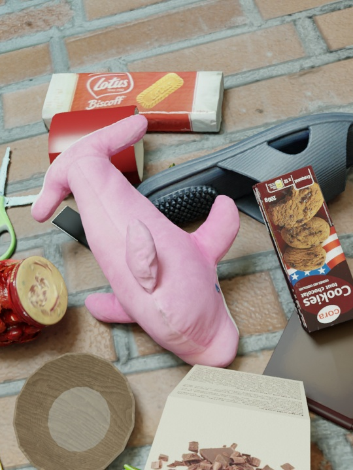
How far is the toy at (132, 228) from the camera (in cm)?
56.2
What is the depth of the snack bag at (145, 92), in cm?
75.1
